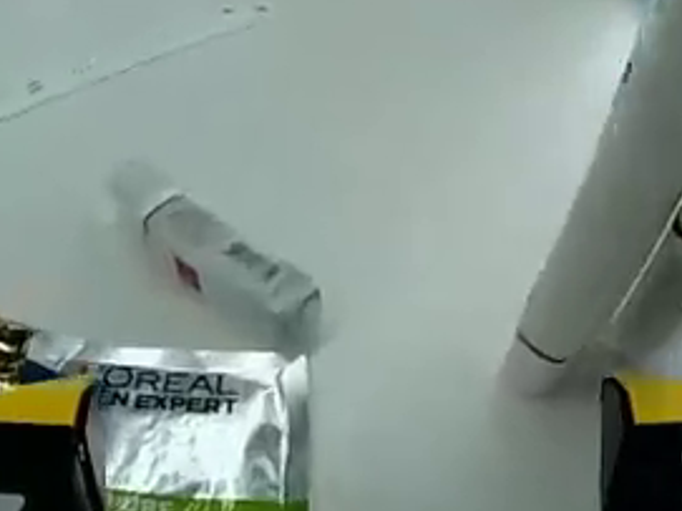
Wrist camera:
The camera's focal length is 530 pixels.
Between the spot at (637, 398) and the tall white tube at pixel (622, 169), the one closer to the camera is the spot at (637, 398).
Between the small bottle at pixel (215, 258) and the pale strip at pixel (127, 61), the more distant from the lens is the pale strip.
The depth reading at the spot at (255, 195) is 285 mm.
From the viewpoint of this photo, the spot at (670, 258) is 166 mm away.
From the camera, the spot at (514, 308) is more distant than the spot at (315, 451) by 50 mm.
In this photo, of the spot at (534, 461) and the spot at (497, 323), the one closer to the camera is the spot at (534, 461).
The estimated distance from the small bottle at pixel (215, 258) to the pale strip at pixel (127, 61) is 252 mm.
